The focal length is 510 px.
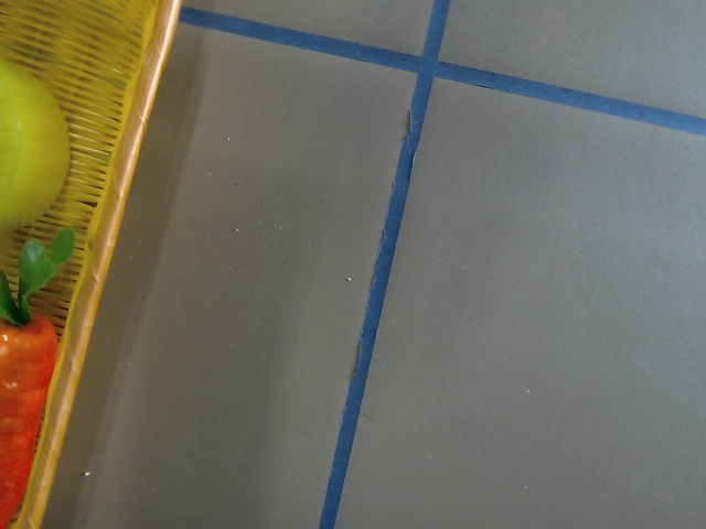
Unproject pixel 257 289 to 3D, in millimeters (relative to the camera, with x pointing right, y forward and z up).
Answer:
(-62, 325, -17)

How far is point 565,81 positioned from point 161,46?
238 mm

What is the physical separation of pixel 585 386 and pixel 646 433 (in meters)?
0.052

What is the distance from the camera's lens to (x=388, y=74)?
31.8cm

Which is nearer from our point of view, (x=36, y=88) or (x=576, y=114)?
(x=36, y=88)

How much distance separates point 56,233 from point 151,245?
0.056 metres

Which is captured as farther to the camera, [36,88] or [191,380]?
[191,380]

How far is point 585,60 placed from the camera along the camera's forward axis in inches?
12.50

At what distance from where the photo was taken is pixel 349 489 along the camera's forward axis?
1.094ft

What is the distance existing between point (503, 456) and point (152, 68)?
1.031 feet

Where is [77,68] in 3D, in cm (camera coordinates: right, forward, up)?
(-16.7, 30.8, 11.8)

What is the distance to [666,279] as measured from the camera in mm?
326

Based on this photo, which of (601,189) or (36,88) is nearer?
(36,88)

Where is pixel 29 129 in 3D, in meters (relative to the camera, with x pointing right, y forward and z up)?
(-0.172, 0.268, 0.070)

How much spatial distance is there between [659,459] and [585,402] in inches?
2.46

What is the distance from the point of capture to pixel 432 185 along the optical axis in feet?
1.057

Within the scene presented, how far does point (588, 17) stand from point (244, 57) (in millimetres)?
215

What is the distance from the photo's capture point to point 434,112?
1.048ft

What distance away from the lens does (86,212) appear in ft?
1.028

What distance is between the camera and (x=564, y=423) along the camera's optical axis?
0.331 m

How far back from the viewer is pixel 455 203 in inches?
12.70
